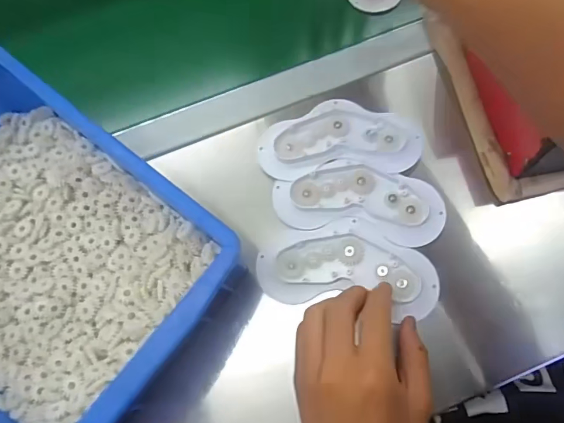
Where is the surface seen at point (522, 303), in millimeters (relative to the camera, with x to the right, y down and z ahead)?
(293, 111, 489)

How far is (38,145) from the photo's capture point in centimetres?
40.1

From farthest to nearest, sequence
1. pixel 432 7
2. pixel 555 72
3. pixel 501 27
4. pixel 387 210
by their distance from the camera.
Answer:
1. pixel 387 210
2. pixel 432 7
3. pixel 501 27
4. pixel 555 72

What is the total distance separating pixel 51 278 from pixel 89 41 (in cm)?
28.2

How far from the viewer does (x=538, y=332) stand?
1.553 ft

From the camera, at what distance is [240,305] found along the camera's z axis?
0.381 meters

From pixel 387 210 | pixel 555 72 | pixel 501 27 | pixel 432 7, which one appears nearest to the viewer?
pixel 555 72

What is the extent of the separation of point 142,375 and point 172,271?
8.3 cm

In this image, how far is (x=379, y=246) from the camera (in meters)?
0.356

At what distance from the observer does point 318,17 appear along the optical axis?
0.583 metres

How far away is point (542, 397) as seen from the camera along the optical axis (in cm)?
41.8

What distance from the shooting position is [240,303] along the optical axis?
0.380 m

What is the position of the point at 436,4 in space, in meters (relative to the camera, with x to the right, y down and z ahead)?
(0.105, -0.140, 0.270)

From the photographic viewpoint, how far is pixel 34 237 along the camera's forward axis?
38.5cm

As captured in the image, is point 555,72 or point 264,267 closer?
point 555,72

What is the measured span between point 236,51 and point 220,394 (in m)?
1.113

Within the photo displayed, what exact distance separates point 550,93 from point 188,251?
0.887 ft

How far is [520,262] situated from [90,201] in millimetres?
476

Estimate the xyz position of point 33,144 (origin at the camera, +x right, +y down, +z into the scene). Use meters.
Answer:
(-0.224, -0.061, 0.402)

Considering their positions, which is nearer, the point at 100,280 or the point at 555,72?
the point at 555,72

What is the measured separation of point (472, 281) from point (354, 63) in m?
0.320

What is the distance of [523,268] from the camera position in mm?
489

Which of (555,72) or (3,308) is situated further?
(3,308)
